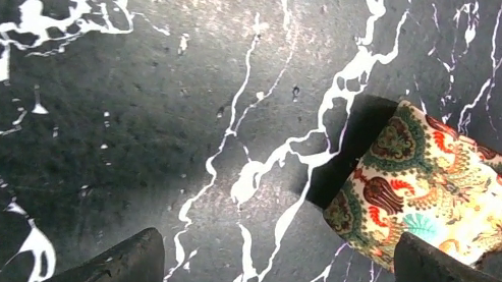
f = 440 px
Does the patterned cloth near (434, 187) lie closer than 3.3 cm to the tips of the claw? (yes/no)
No
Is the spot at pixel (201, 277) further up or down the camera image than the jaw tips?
Down
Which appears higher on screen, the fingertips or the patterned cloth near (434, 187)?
The patterned cloth near (434, 187)
